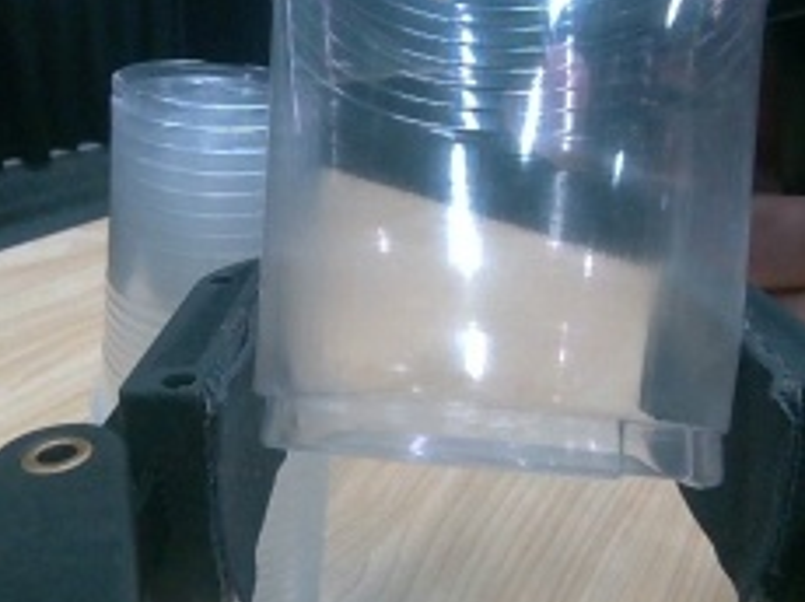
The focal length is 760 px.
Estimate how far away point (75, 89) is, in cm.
236.9
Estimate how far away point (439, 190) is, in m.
0.073
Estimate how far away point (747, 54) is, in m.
0.075
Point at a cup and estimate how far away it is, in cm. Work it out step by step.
Pixel: (519, 12)
Opposite edges: (270, 159), (745, 181)
Apparent size = √((745 − 270)² + (181 − 159)²) = 476 px
True size ≈ 4.9 cm
Distance = focal length × true size ÷ apparent size = 760 × 4.9 ÷ 476 = 7.8 cm
